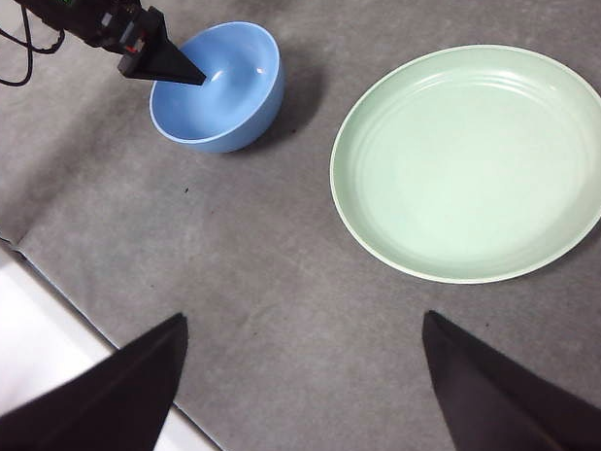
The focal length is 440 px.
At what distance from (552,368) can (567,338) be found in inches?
0.84

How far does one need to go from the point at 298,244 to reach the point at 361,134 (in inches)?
4.31

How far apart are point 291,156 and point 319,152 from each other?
0.091 ft

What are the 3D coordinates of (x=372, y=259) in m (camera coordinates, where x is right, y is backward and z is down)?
(0.057, -0.344, 0.026)

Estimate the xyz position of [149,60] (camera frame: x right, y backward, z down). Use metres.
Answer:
(-0.134, -0.389, -0.146)

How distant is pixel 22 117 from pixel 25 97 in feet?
0.11

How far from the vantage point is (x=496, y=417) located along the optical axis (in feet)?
0.28

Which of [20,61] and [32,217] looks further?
[20,61]

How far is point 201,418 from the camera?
342 mm

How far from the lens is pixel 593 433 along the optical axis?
68mm

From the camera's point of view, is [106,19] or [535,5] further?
[535,5]

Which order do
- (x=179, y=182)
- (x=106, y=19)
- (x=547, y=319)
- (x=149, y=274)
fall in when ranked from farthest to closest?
(x=179, y=182) → (x=149, y=274) → (x=106, y=19) → (x=547, y=319)

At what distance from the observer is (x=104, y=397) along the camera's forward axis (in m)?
0.08

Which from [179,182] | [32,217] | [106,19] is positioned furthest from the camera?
[32,217]

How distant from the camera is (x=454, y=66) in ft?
1.20

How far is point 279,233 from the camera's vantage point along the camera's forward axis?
381 millimetres

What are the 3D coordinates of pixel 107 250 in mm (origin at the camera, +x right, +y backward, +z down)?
(-194, -443, 25)

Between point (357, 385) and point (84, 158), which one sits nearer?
point (357, 385)

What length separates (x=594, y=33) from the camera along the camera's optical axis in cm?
34.9

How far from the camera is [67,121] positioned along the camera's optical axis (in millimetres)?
548

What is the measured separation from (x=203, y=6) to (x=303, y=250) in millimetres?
361

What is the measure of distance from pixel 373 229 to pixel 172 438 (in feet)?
0.74

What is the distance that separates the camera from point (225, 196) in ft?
1.37
